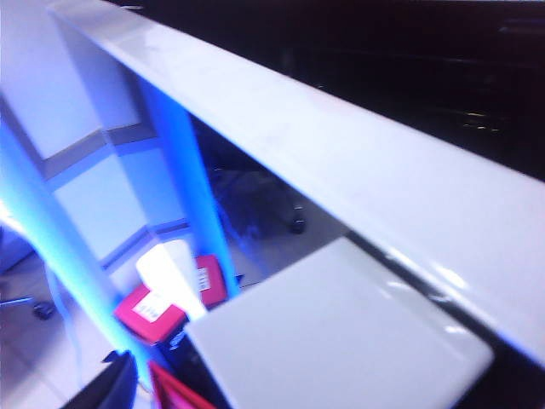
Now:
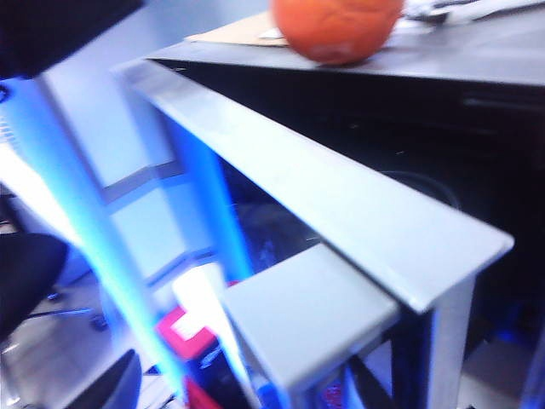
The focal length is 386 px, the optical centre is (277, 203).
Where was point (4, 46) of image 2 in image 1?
out of view
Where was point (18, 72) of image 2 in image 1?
out of view
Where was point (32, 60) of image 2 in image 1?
moved
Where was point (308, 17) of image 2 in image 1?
out of view
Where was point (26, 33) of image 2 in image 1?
out of view
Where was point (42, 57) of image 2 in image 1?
moved
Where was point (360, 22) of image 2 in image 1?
out of view
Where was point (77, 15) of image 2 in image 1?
out of view
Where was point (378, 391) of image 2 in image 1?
on the gripper
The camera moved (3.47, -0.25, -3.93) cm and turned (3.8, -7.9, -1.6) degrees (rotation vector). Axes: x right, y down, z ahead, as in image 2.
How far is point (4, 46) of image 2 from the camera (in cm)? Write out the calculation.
Match in image 1: out of view, so can't triangulate
Estimated depth: about 21.1 cm
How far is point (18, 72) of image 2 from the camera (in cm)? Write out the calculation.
Match in image 1: out of view, so can't triangulate
Estimated depth: about 22.1 cm
